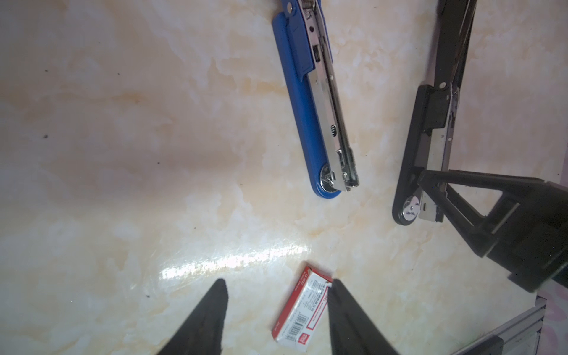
The answer for where the blue stapler is vertically in the image relative to the white-and-red cardboard box seen at (298, 319) is up.
With respect to the fingertips, the blue stapler shows up on the right side of the frame.
The gripper is, relative to the white-and-red cardboard box seen at (298, 319) in this image, on the left.
